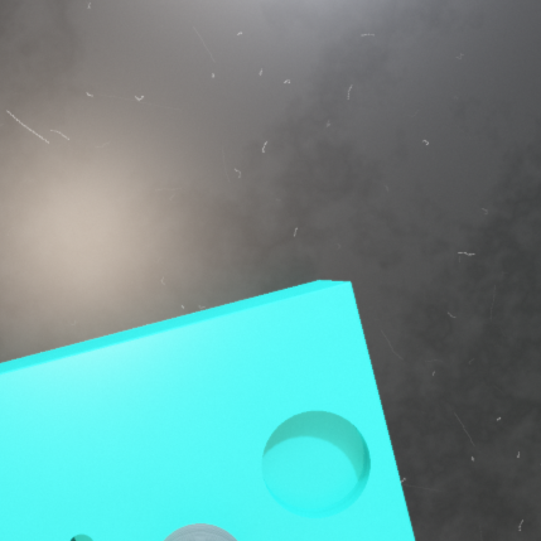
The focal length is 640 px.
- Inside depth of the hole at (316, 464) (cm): 0.8
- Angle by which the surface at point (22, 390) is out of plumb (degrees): 90
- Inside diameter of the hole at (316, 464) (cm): 3.5
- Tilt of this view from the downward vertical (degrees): 6
